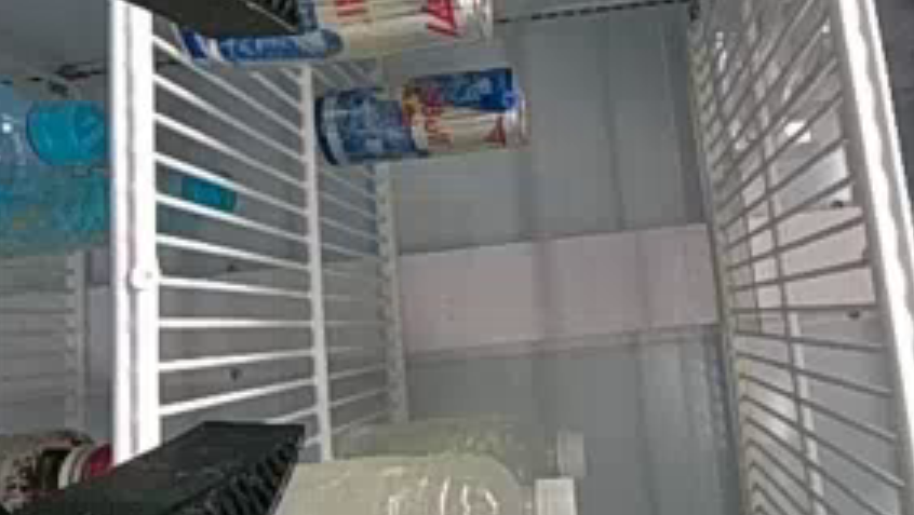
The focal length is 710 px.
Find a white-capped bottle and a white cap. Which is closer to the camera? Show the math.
White-capped bottle: pixel (536, 451), depth ≈ 44.6 cm
White cap: pixel (555, 490), depth ≈ 31.1 cm
Comparison: 31.1 < 44.6
Closer to the camera: white cap
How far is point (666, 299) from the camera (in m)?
0.58
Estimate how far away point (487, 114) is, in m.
0.45
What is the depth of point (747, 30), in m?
0.42
